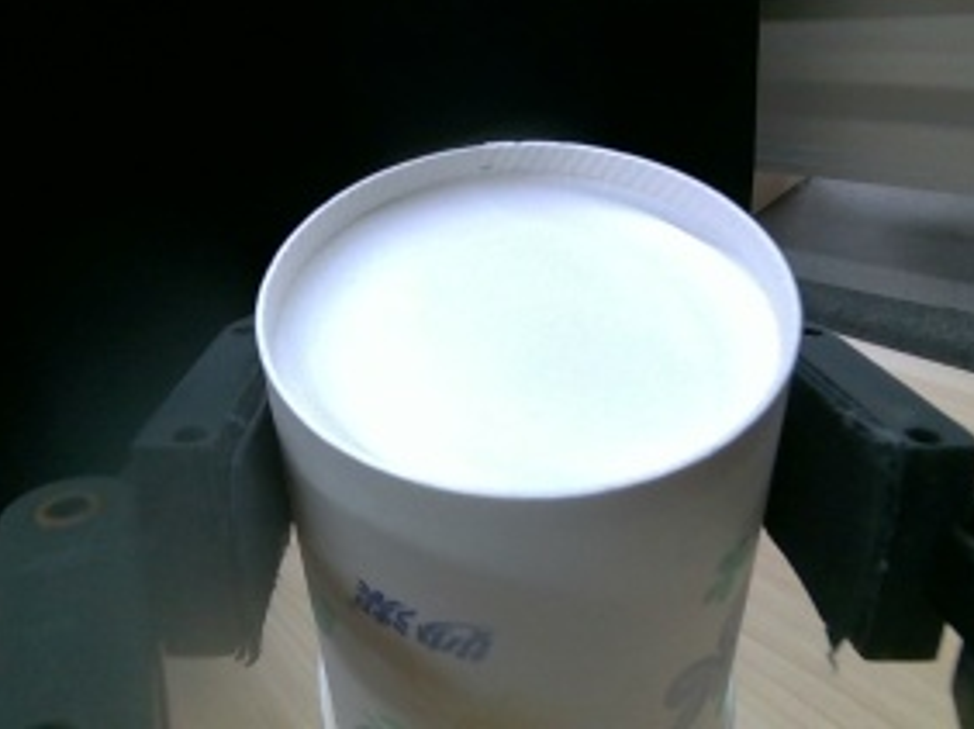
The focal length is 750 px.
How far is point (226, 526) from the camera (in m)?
0.072
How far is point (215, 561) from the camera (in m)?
0.073
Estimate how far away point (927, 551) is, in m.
0.073
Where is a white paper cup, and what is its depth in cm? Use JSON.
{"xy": [530, 323], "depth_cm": 8.1}
